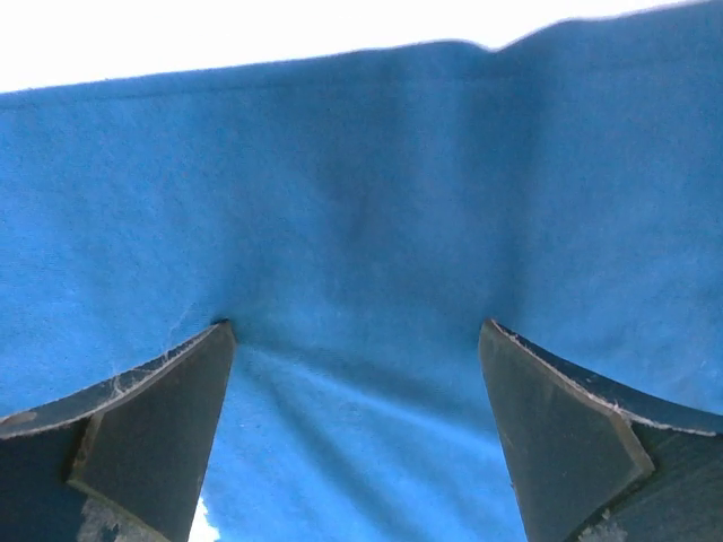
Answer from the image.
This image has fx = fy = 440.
d(the surface at (x=329, y=489), the surface at (x=353, y=321)) = 79 mm
depth reading for the surface at (x=329, y=489) = 177 mm
measured depth of the surface at (x=145, y=466) = 89 mm
the surface at (x=64, y=285) z distance from camera = 146 mm
measured distance the surface at (x=531, y=259) to the surface at (x=145, y=466) = 118 mm
